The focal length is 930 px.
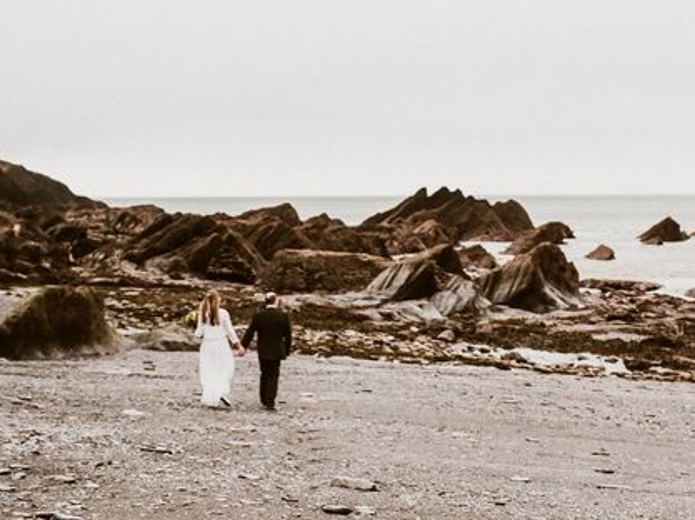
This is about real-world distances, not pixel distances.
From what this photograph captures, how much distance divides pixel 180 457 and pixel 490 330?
22401mm

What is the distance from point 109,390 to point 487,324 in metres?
20.1

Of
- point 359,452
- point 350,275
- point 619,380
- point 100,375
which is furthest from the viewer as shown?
point 350,275

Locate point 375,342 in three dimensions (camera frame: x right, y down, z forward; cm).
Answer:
(88, 256, 2862)

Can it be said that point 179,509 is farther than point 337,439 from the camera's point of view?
No

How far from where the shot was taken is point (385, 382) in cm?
2020

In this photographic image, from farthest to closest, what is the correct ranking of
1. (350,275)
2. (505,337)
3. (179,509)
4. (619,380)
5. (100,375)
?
(350,275) → (505,337) → (619,380) → (100,375) → (179,509)

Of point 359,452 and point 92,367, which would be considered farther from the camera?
point 92,367

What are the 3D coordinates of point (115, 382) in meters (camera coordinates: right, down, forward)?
(-4.37, 2.31, 17.41)

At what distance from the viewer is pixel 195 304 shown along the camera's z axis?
3615 cm

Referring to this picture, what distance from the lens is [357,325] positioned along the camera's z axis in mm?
32440

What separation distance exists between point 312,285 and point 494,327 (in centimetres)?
1244

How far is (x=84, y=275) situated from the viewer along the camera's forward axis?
149 ft

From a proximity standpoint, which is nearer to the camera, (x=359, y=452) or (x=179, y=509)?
(x=179, y=509)

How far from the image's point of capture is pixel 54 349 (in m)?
20.3

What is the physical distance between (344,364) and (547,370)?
18.9 feet

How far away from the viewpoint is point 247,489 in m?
9.92

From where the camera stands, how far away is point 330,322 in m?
33.0

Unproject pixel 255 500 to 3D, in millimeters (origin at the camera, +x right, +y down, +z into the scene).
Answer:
(-944, 2483, 9467)

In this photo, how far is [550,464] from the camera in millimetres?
12234

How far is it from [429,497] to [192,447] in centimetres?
348

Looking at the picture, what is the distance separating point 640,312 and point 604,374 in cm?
1589

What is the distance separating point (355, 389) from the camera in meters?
18.8
